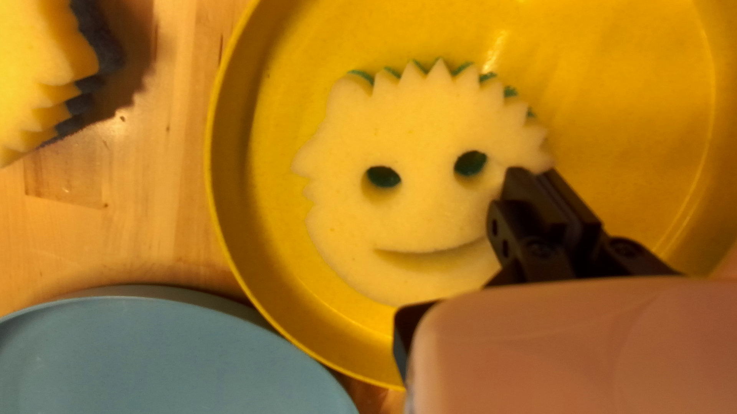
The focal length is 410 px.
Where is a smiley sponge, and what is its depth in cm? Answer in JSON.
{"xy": [408, 154], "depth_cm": 15.2}
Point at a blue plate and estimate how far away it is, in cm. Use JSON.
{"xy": [136, 350], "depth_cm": 23.6}
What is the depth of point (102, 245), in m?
0.210
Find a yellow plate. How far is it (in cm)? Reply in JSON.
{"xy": [618, 65], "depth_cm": 17.9}
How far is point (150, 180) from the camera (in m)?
0.196
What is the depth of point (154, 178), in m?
0.196
